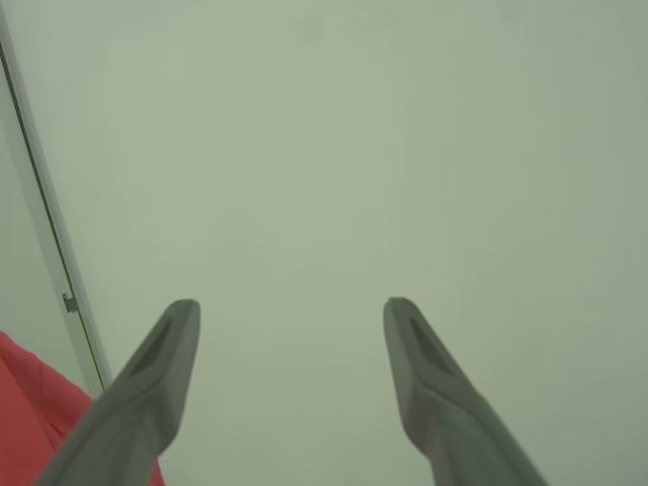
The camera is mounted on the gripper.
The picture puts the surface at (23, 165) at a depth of 29.8 inches.
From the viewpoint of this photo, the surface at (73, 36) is 26.5 inches away.
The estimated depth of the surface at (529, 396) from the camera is 20.2 inches.
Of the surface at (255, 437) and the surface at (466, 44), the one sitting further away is the surface at (255, 437).
